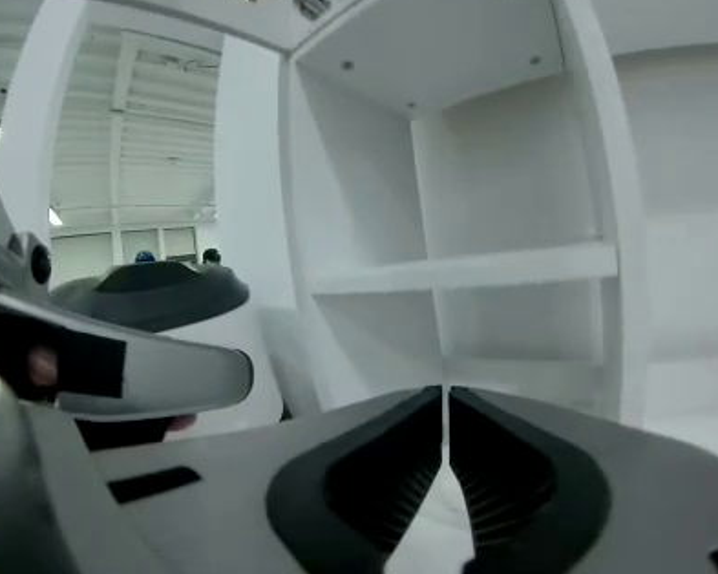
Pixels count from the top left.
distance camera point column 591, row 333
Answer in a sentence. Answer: I'd say 31.4 cm.
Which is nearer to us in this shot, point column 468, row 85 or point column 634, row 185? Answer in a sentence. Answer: The nearer one is point column 634, row 185.
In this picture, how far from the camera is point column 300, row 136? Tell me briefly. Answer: About 27.4 cm from the camera.
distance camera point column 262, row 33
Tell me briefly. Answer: 23.1 cm, roughly.
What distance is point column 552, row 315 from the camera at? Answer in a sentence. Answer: The depth is 35.5 cm.
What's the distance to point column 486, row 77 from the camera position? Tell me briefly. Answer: 27.8 cm.
